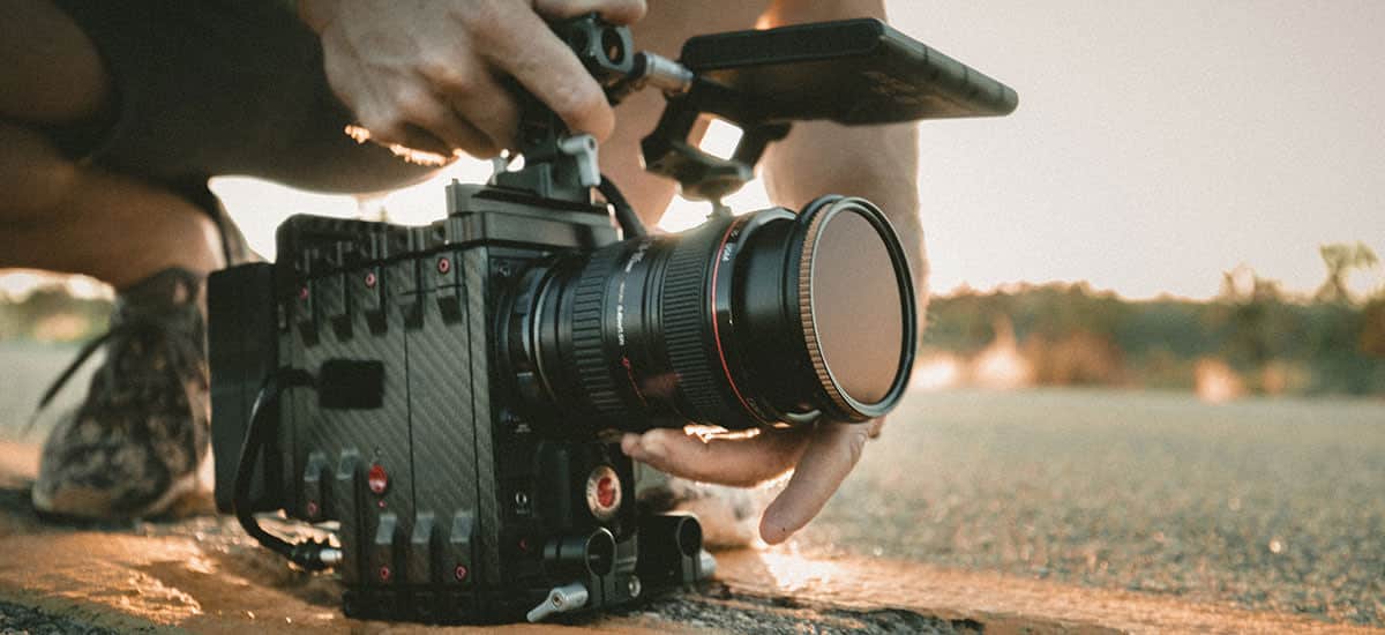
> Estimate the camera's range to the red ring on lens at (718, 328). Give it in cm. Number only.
54.8
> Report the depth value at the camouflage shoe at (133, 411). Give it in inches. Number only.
35.4
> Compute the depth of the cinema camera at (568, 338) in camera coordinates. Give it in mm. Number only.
583
